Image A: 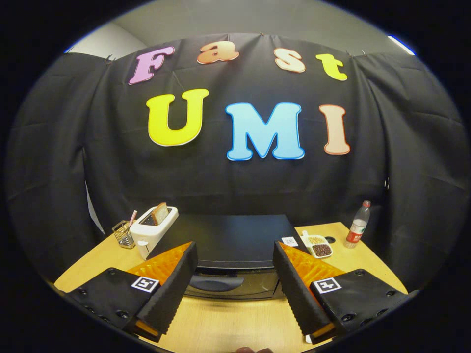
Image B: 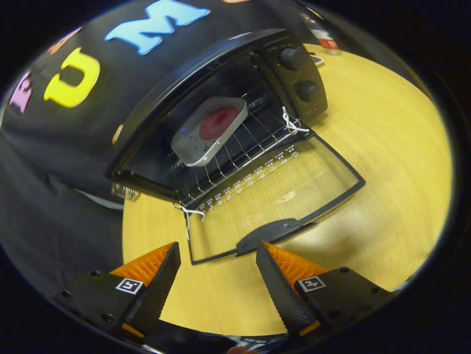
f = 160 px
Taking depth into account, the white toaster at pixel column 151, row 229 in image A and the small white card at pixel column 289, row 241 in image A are 14 inches apart.
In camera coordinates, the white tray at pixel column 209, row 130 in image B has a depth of 12 inches.
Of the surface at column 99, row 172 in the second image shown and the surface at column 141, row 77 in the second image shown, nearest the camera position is the surface at column 141, row 77 in the second image shown.
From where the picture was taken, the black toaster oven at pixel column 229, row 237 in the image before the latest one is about 13 inches away.
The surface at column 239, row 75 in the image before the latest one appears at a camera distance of 24 inches.
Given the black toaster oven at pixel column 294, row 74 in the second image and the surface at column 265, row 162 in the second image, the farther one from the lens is the surface at column 265, row 162 in the second image.
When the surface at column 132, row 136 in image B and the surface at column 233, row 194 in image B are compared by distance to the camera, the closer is the surface at column 132, row 136 in image B.
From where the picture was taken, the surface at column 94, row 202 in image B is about 21 inches away.
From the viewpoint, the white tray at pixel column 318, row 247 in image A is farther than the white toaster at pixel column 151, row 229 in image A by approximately 3 inches.
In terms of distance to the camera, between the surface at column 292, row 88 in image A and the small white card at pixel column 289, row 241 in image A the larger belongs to the surface at column 292, row 88 in image A.
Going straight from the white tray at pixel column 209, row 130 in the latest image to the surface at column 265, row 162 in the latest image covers 5 inches.
